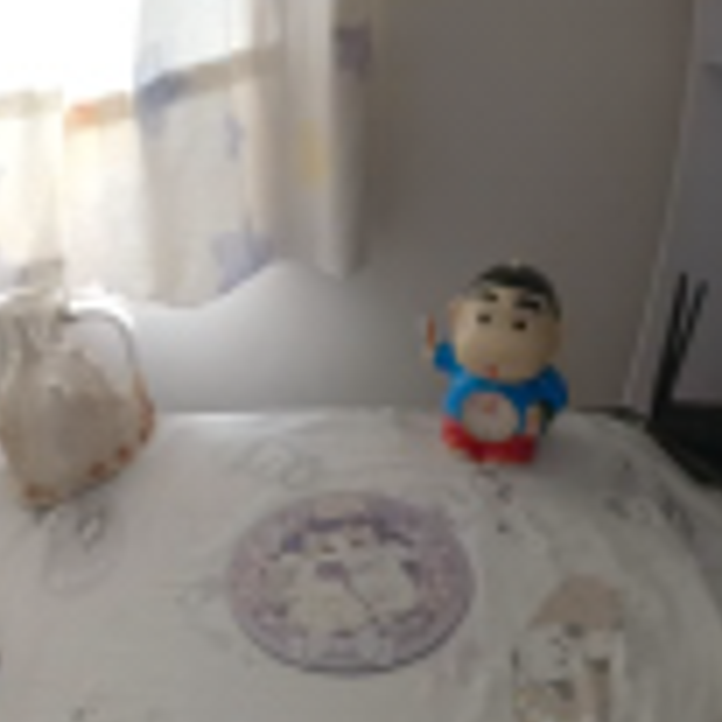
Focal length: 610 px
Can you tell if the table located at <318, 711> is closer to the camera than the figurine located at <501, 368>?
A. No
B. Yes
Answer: B
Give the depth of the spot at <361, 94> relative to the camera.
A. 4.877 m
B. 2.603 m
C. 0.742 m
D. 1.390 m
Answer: C
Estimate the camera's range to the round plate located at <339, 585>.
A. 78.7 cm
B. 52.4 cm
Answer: B
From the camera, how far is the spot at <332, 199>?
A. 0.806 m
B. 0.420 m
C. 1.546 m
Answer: A
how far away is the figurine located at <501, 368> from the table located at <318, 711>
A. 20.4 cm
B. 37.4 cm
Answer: B
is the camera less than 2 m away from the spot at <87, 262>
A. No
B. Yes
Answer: B
